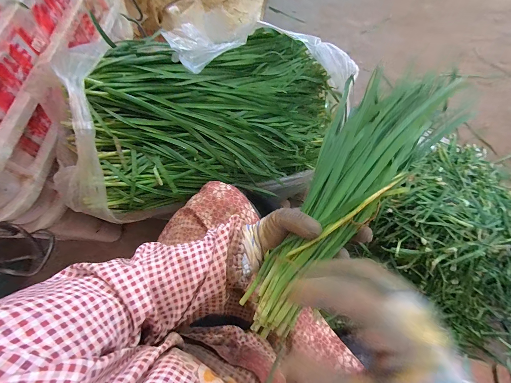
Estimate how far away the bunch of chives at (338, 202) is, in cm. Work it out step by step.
Opposite edges: (454, 75), (250, 328)
Actual size ≈ 40.0 cm
Size in the image = √((454 - 250)² + (328 - 75)²) = 325 px
Focal length ≈ 250 px
Distance = focal length · actual size / size in the image = 250 · 40.0 / 325 = 30.8 cm
